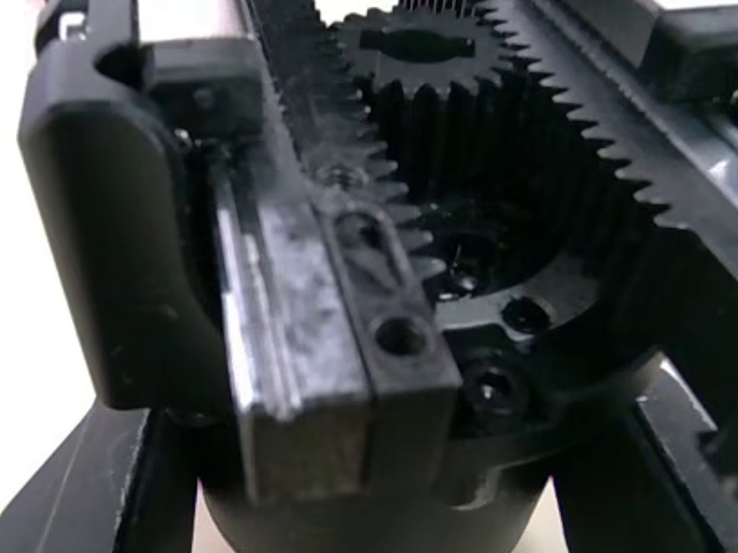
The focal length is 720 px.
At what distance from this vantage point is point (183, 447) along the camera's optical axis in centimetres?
7.3

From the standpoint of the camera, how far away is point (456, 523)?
0.072m

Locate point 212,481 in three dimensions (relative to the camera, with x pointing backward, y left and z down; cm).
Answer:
(-7.8, 1.8, 2.3)

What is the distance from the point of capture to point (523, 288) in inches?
2.36

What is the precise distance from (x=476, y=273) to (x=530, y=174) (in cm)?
1.0

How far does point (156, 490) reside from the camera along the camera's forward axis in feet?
0.207

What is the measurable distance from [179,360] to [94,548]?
1.7 cm

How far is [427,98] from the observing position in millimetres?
64

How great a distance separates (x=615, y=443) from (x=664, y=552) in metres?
0.011

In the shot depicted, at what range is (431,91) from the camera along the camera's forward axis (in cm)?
6.3

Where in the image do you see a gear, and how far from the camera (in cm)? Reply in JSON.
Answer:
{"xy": [413, 64], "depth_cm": 6.5}

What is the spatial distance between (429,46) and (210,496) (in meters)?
0.055

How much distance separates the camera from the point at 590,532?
7.5 centimetres

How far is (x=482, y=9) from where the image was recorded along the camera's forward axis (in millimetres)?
70

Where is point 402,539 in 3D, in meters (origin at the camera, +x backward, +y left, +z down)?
(-0.071, -0.003, 0.027)
